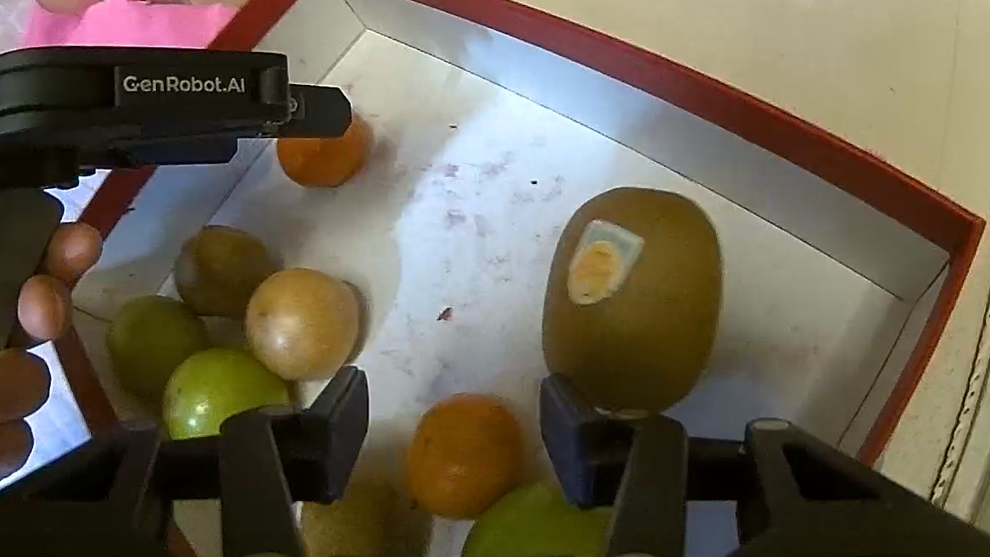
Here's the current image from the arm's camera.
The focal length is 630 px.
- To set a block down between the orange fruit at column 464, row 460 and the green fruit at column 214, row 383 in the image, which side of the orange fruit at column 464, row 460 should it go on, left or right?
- left
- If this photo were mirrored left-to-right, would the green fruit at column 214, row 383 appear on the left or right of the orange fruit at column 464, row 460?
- right
